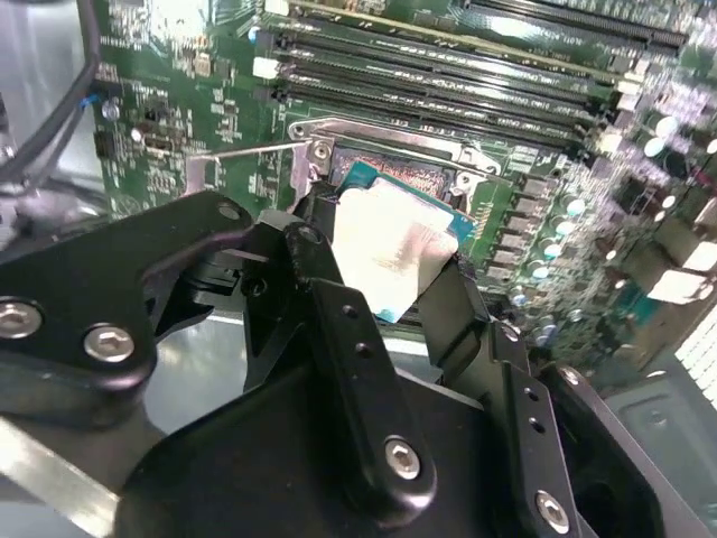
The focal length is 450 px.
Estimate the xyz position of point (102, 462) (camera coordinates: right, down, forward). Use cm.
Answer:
(-3.2, 2.5, 5.6)

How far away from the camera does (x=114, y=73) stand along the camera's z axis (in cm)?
19.6

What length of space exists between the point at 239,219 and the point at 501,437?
0.073m

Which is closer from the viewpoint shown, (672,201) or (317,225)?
(317,225)

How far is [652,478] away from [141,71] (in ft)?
0.746

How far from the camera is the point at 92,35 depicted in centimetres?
17.8

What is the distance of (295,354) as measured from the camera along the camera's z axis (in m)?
0.090

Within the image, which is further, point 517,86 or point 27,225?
point 27,225

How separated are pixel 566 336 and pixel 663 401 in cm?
6.5

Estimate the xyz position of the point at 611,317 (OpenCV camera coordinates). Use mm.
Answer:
(151, 30, 262)

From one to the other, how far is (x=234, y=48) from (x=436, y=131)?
0.313ft

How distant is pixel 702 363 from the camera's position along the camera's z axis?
0.697 ft

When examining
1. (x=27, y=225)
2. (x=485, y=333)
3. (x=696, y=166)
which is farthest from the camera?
(x=27, y=225)

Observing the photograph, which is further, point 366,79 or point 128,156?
point 128,156

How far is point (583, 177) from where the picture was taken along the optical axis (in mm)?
215

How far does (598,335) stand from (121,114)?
0.290 m

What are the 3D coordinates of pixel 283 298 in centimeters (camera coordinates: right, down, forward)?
(-1.6, 0.7, 10.2)

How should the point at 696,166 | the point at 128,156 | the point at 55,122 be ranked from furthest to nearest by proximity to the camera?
the point at 128,156, the point at 696,166, the point at 55,122

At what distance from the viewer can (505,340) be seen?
0.115 meters

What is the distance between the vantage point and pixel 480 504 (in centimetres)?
7.1

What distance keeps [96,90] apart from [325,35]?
0.106 meters

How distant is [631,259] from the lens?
0.237 metres

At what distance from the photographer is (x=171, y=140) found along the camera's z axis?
20.1 cm
